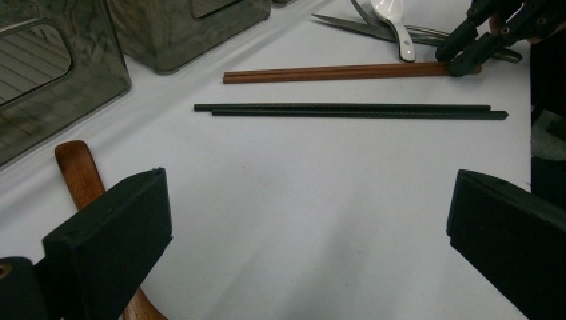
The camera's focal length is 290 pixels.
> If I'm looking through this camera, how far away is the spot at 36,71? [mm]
about 146 mm
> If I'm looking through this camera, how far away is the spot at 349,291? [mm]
about 139 mm
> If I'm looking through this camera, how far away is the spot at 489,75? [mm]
about 286 mm
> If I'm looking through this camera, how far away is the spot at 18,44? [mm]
about 135 mm
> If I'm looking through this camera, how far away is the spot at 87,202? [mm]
about 141 mm
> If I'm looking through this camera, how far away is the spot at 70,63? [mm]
about 159 mm
